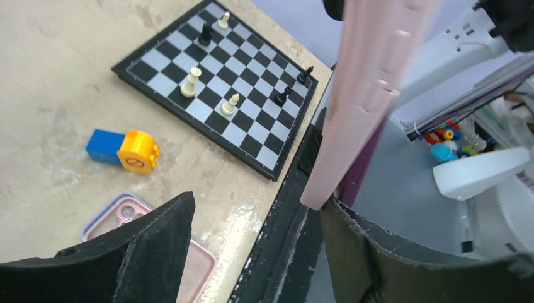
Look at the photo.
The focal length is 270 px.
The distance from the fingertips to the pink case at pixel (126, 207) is 0.271 metres.
